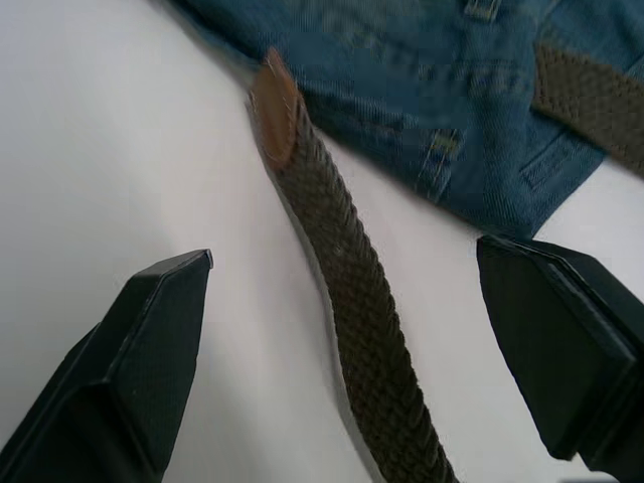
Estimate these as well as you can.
the point at (323, 277) depth estimate = 13.9 cm
Distance (the point at (253, 453), the braided belt at (346, 272)) = 6.1 cm
measured depth of the point at (314, 83) = 15.6 cm
the braided belt at (346, 272) depth (from camera) = 12.9 cm
closer: the point at (574, 434) or the point at (478, 184) = the point at (574, 434)
